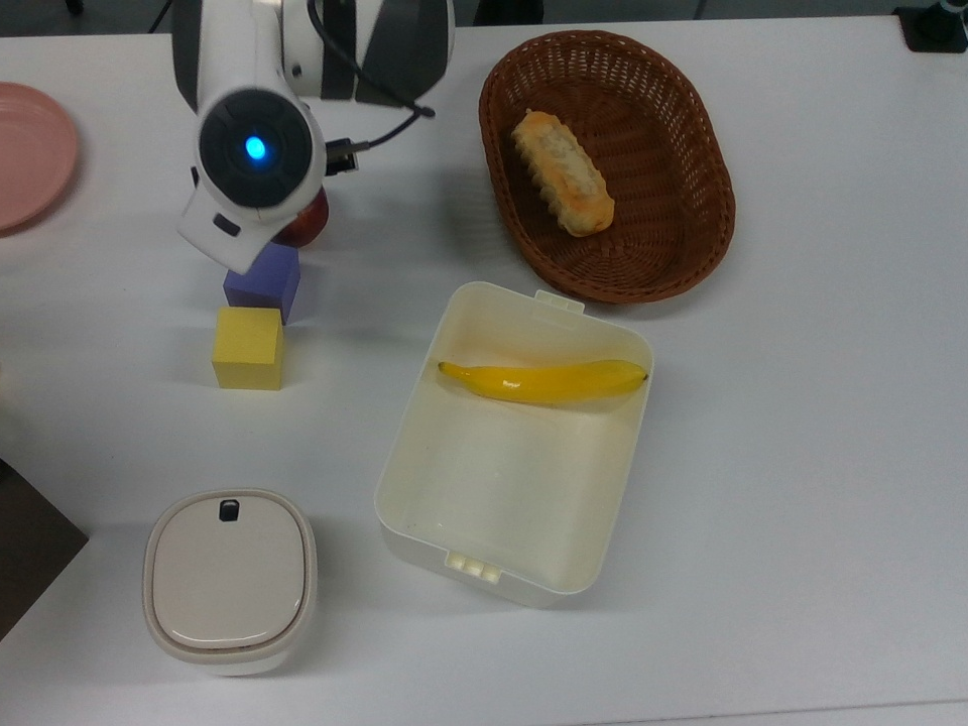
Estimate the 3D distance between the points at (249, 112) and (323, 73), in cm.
7.4
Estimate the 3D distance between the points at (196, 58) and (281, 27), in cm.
5.8
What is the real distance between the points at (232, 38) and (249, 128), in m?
0.061
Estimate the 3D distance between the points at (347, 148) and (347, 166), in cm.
1.7
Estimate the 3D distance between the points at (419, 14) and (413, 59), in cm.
2.7
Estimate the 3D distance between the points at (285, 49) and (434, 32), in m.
0.095
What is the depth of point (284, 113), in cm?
53.8
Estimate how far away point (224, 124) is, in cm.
53.6
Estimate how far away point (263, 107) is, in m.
0.535
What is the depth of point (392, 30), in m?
0.566
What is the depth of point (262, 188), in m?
0.551
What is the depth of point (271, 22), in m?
0.554
